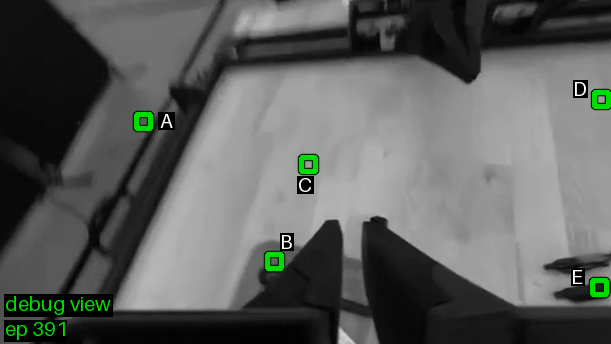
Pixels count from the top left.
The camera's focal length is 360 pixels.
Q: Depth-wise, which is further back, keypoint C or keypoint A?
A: keypoint A
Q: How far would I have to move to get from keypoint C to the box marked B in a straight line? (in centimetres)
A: 16.5
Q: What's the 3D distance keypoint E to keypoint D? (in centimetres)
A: 25.3
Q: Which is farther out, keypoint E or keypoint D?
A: keypoint D
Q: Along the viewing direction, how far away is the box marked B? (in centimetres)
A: 42.5
